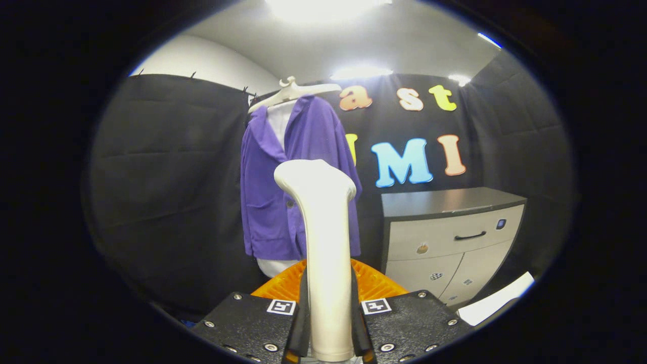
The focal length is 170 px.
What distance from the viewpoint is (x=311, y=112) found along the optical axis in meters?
0.465

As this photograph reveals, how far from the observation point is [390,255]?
1.344ft

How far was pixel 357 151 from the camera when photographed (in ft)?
3.320

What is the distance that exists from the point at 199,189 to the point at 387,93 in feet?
4.703

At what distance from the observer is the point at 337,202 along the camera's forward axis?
136 millimetres

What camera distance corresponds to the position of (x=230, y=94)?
3.196ft

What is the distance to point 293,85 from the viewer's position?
517 millimetres

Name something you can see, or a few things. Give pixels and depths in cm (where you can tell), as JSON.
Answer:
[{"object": "white shirt", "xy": [279, 122], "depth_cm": 51.0}, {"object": "pale hanger", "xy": [293, 93]}, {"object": "cabinet", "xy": [450, 237], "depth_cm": 35.0}, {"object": "steamer", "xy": [323, 242], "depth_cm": 11.4}, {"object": "jacket", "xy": [262, 181], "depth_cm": 50.6}, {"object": "black cloth wall", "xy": [167, 192]}]

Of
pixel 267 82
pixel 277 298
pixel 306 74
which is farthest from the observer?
pixel 306 74

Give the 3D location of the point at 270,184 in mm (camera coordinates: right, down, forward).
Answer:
(-185, -15, 500)

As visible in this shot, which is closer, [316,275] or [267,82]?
[316,275]

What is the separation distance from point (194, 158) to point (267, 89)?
2.092m

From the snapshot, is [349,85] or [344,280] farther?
[349,85]

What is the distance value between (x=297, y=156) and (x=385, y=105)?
2.835 ft

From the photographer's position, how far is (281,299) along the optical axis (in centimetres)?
7.4

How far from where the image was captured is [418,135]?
88.5cm

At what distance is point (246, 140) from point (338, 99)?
33.12 inches

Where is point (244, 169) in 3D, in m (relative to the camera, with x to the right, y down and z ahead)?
(-0.301, -0.079, 0.529)
